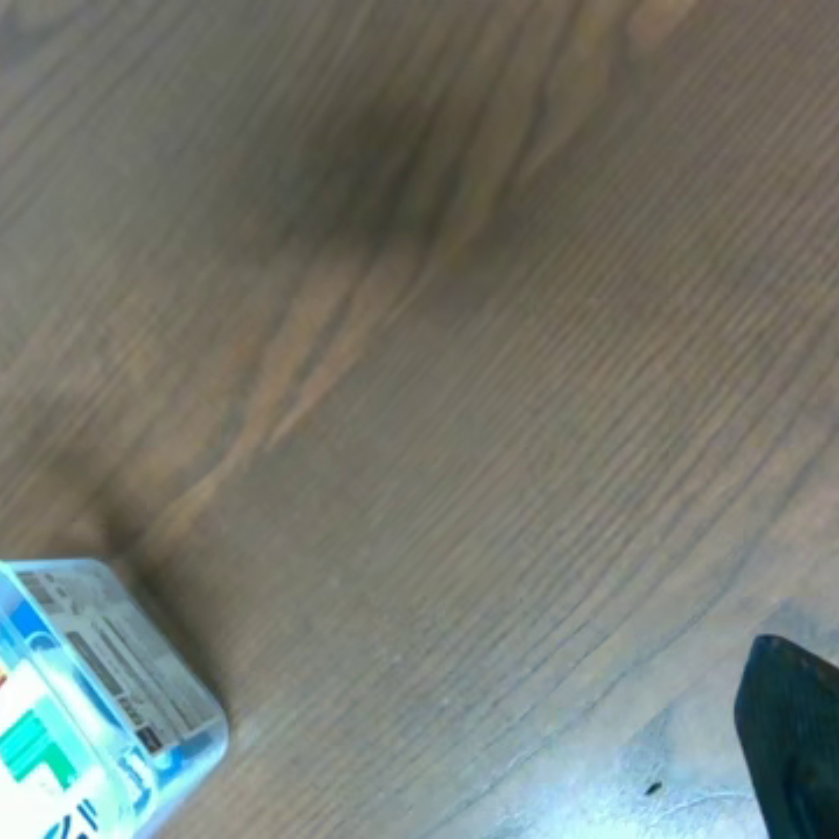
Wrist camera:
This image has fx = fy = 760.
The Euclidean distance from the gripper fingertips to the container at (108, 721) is 21 centimeters.
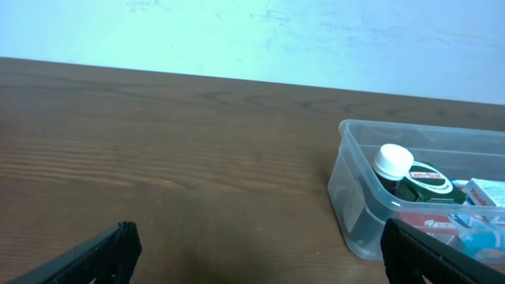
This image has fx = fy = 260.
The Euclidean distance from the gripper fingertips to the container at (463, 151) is 37 centimeters.
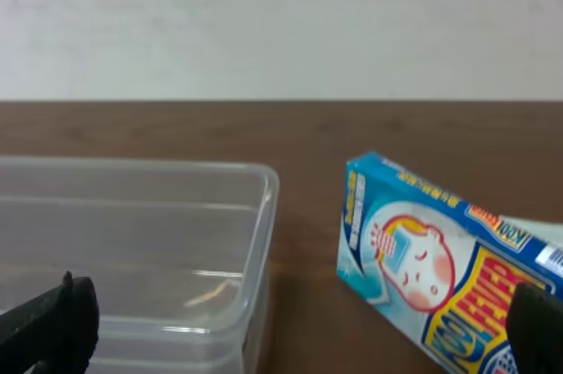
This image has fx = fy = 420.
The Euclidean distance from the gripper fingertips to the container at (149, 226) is 26 centimeters.
